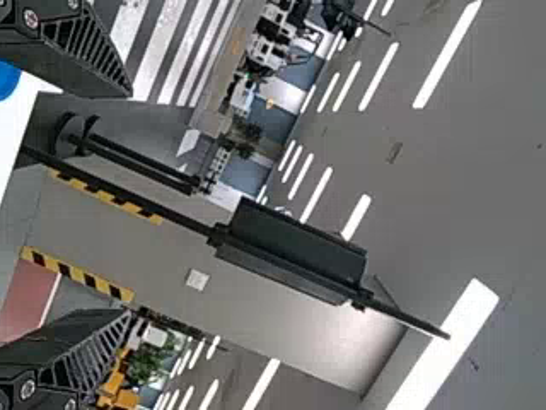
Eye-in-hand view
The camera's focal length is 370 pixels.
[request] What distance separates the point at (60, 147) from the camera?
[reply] ~219 centimeters
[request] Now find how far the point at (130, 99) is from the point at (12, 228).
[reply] ~141 centimeters
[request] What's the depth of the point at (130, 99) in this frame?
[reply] ~304 centimeters
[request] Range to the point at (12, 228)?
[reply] ~212 centimeters
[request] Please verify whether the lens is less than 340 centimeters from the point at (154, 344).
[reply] nope
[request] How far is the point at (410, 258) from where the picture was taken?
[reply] ~294 centimeters
